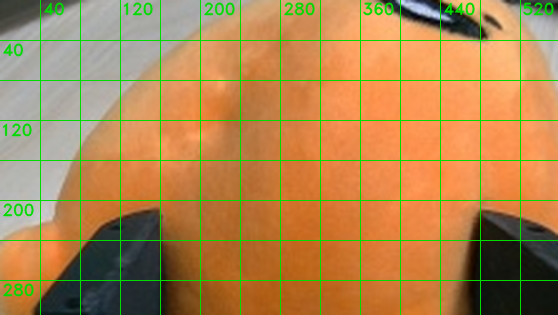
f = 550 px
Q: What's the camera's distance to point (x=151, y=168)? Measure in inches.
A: The camera is 4.0 inches from point (x=151, y=168).
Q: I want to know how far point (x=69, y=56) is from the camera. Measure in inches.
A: Point (x=69, y=56) sits about 10.2 inches away.
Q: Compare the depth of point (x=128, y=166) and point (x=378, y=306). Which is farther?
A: I think point (x=128, y=166).
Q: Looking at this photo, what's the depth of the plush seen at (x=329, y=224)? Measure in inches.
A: About 3.3 inches from the camera.
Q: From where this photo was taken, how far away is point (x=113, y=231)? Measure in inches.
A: Estimated at 3.5 inches.
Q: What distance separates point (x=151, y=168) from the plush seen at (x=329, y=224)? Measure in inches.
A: approx 1.5 inches
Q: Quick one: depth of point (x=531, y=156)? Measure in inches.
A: I'd say 4.0 inches.
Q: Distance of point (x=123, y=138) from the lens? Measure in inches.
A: 4.3 inches, roughly.
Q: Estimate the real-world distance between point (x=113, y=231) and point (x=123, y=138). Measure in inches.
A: Estimated: 1.1 inches.
